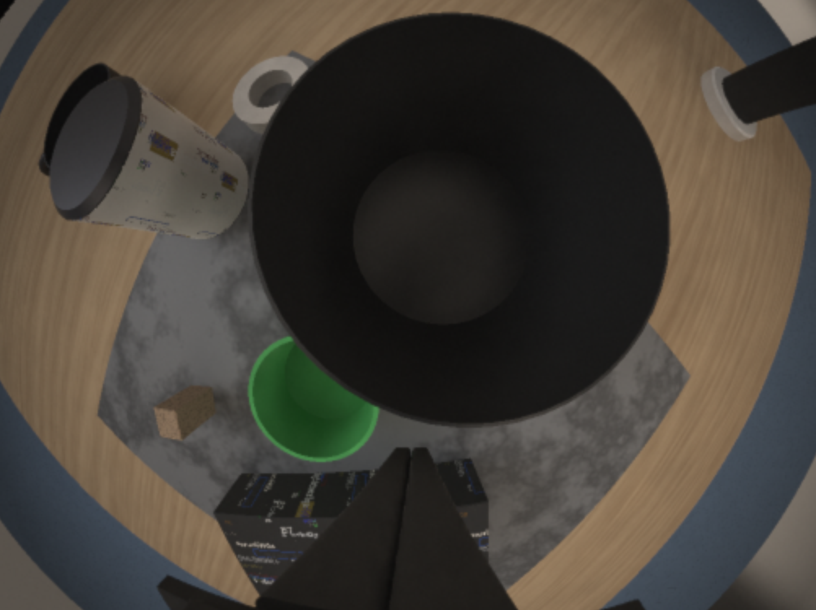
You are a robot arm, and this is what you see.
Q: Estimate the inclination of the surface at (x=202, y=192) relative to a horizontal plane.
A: 90 deg.
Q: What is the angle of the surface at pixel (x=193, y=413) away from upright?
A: 0 deg.
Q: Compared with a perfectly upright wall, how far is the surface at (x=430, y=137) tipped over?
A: 16 deg.
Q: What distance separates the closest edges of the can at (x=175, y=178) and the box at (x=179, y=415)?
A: 4 in.
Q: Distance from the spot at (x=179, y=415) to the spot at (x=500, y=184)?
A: 10 in.
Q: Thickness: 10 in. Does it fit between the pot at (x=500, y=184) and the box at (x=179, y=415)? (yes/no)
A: No.
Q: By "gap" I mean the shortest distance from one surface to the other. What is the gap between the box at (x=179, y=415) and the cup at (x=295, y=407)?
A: 2 in.
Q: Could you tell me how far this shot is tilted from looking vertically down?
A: 5 deg.
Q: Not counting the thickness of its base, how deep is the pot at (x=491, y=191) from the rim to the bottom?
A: 4 in.
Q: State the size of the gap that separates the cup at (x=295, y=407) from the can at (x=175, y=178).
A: 3 in.
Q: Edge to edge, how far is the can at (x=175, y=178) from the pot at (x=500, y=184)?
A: 2 in.
